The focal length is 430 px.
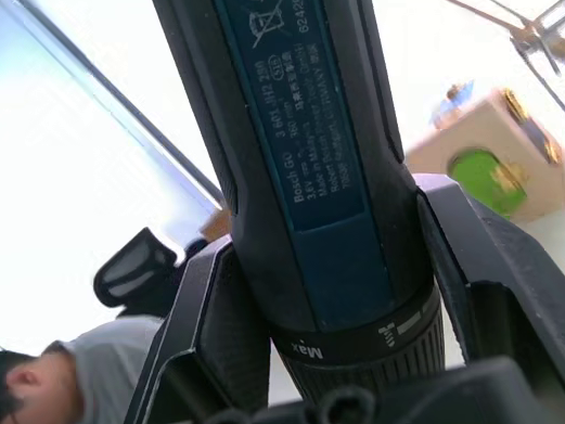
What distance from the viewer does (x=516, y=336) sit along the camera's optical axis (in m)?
0.06

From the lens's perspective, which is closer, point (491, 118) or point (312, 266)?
point (312, 266)

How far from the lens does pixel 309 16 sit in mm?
58

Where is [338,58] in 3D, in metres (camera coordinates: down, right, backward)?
(-0.022, 0.008, -0.060)

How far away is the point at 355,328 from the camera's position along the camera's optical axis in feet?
0.25

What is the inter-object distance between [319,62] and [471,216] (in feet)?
0.11

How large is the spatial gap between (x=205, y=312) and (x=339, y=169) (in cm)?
3.0

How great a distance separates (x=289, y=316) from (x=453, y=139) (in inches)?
15.52

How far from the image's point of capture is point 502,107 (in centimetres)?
40.7

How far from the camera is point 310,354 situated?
81 mm

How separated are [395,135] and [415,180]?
0.02m

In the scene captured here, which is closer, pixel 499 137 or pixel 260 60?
pixel 260 60

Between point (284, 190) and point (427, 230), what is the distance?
0.03m

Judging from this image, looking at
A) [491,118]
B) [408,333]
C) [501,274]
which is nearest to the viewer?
[501,274]

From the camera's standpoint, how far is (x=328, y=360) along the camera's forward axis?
0.08 meters

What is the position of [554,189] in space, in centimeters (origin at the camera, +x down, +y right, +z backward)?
(-2.3, 27.6, -41.6)

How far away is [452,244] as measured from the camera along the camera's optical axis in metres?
0.06

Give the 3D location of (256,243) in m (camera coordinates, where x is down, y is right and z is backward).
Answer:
(0.005, -0.004, -0.073)

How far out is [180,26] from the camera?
0.06 metres

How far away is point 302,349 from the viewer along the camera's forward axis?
0.08 meters

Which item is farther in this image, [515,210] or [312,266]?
[515,210]

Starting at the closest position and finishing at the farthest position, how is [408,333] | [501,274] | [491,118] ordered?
[501,274], [408,333], [491,118]
